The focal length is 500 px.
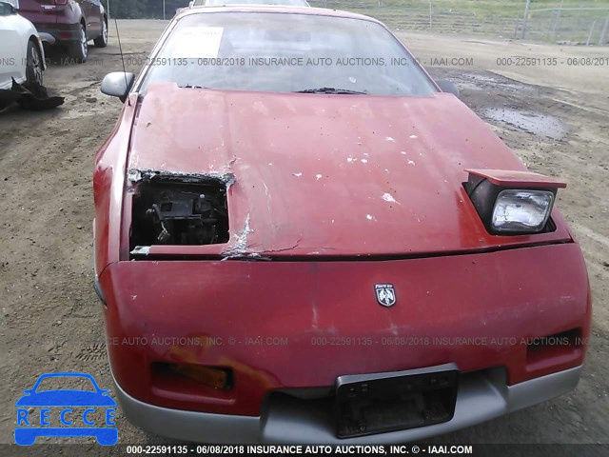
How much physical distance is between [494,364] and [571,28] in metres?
21.8

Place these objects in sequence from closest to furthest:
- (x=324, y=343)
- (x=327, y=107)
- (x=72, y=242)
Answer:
(x=324, y=343), (x=327, y=107), (x=72, y=242)

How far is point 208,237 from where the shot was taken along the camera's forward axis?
1914mm

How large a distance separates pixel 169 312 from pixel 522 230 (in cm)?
137

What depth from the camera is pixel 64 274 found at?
2980 mm

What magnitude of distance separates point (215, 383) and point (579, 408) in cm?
168

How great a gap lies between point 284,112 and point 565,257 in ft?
4.73

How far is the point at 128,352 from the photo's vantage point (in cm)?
157

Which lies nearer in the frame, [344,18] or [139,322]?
[139,322]

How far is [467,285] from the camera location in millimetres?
1731

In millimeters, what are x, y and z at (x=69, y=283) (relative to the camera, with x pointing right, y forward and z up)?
(-1358, 2910, -317)

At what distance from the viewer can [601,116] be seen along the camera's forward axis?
693 centimetres

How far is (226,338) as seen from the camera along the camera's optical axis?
1.54 m

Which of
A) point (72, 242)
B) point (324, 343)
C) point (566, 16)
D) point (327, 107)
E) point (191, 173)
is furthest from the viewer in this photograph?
point (566, 16)

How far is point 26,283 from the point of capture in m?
2.87

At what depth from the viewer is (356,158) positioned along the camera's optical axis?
7.35 ft

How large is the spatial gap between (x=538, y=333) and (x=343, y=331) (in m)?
0.70

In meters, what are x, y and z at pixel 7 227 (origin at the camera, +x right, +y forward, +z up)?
(-2.02, 3.42, 0.01)

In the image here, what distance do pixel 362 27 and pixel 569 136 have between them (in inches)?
145

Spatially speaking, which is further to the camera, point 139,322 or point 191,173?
point 191,173

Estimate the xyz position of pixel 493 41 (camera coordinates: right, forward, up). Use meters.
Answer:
(6.69, 17.81, 6.63)

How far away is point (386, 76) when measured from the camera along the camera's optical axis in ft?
10.3
